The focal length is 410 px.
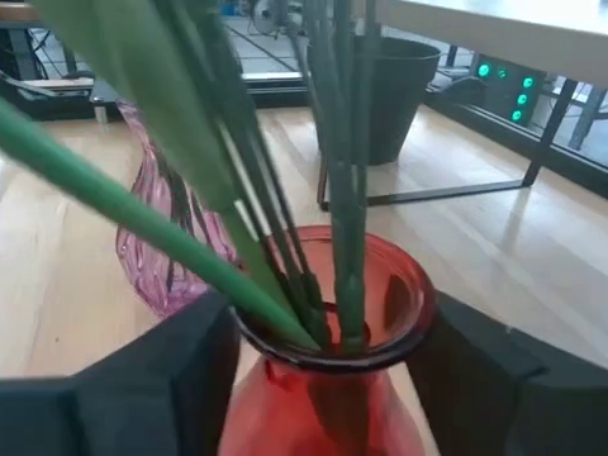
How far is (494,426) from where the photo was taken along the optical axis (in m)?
0.069

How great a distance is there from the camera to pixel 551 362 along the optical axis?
6.4 cm

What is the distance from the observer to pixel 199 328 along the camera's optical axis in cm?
7.2

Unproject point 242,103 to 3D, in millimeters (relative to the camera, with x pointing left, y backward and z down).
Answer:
(10, -63, -19)

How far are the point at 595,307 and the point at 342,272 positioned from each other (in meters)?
0.229

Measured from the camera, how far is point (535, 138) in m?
0.423

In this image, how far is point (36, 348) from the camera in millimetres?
186

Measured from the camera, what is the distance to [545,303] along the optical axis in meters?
0.241

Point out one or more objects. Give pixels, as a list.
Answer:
- round red glass vase (326, 381)
- flowers (264, 228)
- ribbed pink glass vase (146, 264)
- black pot (370, 94)

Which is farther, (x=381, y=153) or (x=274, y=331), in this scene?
(x=381, y=153)

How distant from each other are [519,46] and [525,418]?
116 mm

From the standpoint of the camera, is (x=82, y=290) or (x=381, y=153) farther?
(x=381, y=153)

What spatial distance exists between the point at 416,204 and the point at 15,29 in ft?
5.100

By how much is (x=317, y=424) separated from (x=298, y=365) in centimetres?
2.2

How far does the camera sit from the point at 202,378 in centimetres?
6.7

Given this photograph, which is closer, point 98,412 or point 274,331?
point 98,412

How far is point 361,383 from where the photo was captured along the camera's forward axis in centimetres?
8.3

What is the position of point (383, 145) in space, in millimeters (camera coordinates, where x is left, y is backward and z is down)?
(-70, -374, -75)
